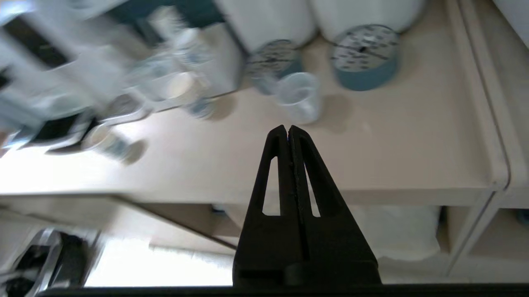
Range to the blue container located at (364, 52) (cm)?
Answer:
47.6
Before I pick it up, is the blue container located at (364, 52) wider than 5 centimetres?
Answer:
Yes.
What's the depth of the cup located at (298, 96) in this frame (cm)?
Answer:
48.2
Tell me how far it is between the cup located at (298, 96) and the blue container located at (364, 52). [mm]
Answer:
141
